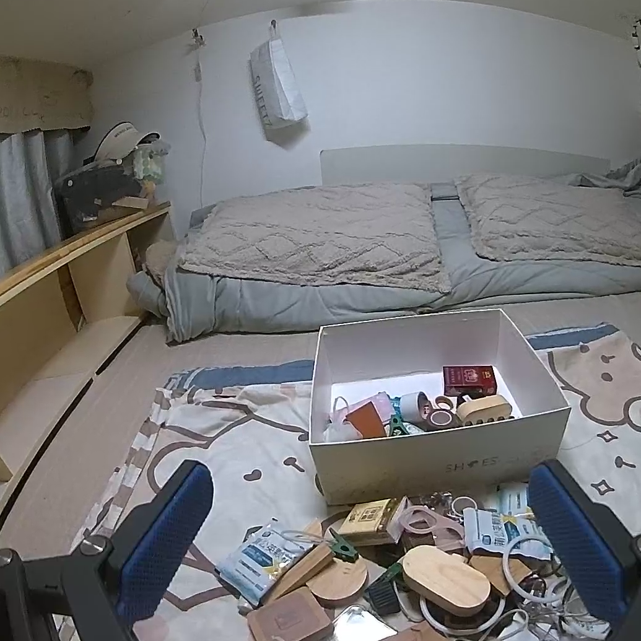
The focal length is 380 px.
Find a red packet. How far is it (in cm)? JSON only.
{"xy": [469, 380], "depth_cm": 60.5}
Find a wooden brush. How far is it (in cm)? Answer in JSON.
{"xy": [486, 410], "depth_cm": 51.9}
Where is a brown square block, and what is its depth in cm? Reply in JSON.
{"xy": [288, 619], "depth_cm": 29.5}
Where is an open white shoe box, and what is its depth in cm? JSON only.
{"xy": [436, 461], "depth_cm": 41.6}
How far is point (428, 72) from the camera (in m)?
1.01
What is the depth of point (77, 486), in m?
0.45
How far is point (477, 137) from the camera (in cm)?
114.1
